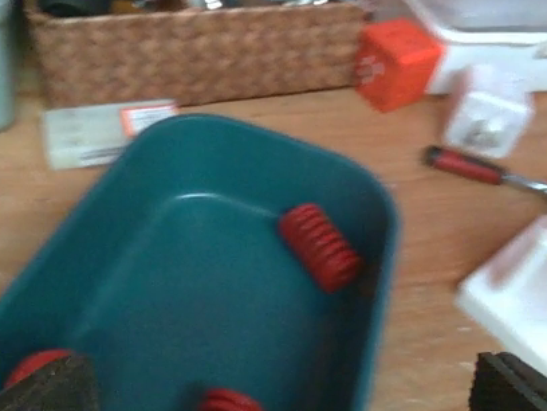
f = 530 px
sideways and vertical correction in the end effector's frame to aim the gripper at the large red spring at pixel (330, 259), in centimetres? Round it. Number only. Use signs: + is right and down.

(3, 10)

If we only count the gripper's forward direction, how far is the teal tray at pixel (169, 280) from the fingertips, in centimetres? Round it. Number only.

19

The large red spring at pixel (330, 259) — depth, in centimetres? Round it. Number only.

32

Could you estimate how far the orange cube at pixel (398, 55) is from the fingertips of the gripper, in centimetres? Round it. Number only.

39

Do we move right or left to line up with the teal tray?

left

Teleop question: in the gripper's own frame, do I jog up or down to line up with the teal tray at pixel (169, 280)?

down

